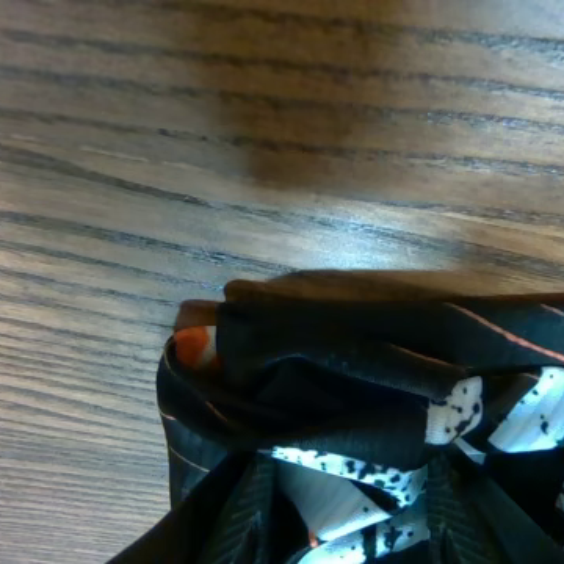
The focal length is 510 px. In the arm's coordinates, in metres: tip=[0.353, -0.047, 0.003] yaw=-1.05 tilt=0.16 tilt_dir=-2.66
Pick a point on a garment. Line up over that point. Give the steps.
Garment: pixel (462, 430)
Where the gripper would land: (349, 463)
Error right in the image ≈ 0.019 m
Error up in the image ≈ 0.013 m
Image right, in the arm's axes = (cos(yaw), sin(yaw)) = (cos(-1.05), sin(-1.05)) = (0.498, -0.867)
Image up, in the arm's axes = (-sin(yaw), cos(yaw)) = (0.867, 0.498)
Move = error right · image right + error up · image up = 0.019 · (0.498, -0.867) + 0.013 · (0.867, 0.498) = (0.021, -0.010) m
Target = tip + move = (0.353, -0.047) + (0.021, -0.010) = (0.374, -0.057) m
Distance to move = √(0.021² + (-0.010)²) = 0.023 m
Already lined up (within 0.02 m)? 0.023 ≥ 0.02, so no
